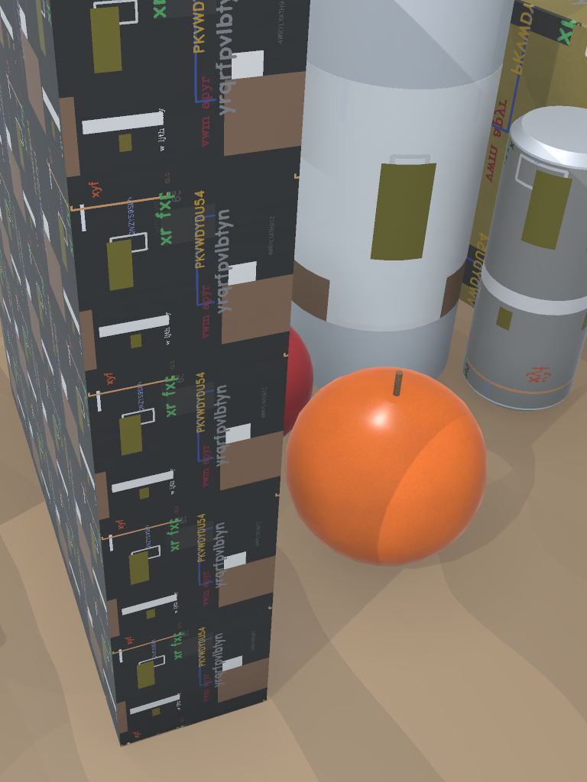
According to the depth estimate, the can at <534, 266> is forty-four centimetres from the camera.
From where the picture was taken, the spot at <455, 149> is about forty-two centimetres away.
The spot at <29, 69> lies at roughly twenty-three centimetres from the camera.
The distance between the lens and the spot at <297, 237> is forty-six centimetres.
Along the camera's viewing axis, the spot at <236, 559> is thirty-one centimetres out.
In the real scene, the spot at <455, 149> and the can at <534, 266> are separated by six centimetres, point to point.
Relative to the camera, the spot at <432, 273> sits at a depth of forty-six centimetres.
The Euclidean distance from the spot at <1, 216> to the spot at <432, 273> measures nineteen centimetres.
